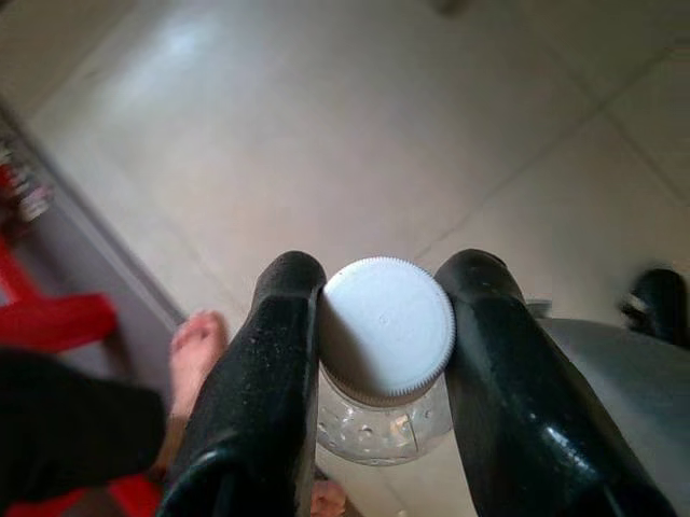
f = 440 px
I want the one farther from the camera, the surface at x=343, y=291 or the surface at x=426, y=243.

the surface at x=426, y=243

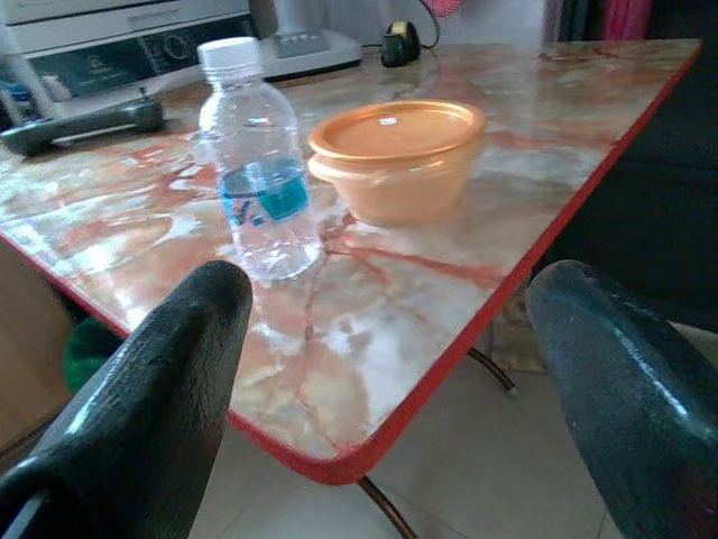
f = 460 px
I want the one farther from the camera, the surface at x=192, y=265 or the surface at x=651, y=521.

the surface at x=192, y=265

